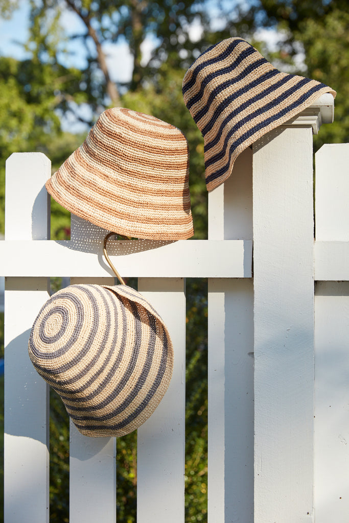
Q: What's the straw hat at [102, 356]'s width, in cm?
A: Approx. 29.2 centimetres.
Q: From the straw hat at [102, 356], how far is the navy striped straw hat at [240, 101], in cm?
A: Approx. 54.7 centimetres.
